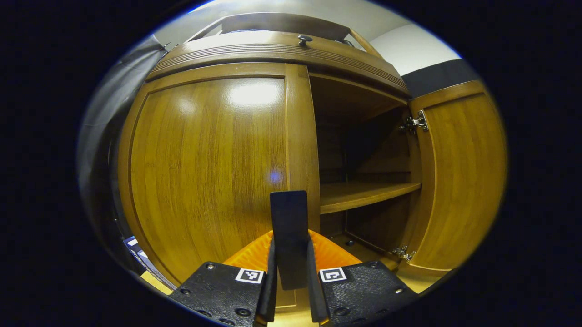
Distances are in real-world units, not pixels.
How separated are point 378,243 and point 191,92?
0.596 metres

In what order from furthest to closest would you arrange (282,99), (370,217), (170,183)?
(370,217) > (282,99) > (170,183)

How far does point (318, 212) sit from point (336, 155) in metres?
0.397

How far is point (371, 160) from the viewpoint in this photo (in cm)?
38.4

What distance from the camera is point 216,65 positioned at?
0.419 feet

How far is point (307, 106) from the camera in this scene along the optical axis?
0.153 metres

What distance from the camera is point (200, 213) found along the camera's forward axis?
118 millimetres

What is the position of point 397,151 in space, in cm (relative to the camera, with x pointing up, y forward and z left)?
(4.0, 28.7, -26.3)

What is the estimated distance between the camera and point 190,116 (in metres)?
0.121

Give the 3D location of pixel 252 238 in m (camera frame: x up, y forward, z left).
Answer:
(-0.085, 0.129, 0.039)

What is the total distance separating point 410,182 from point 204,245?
15.53 inches

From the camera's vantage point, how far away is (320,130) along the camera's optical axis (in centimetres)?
48.4

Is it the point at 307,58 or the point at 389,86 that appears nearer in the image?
the point at 307,58

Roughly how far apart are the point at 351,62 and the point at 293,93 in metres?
0.153

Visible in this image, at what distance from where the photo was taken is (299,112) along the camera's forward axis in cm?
15.0

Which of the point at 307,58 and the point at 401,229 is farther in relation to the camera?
the point at 401,229

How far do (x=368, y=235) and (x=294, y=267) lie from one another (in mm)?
434

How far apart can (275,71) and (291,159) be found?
0.424 ft

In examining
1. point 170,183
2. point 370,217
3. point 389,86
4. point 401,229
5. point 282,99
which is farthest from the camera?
point 370,217

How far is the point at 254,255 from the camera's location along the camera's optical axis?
8.7 centimetres

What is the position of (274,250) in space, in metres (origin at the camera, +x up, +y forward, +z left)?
(-0.076, 0.096, 0.013)

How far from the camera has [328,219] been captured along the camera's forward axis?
0.520 metres

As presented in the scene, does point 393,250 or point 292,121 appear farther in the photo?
point 393,250
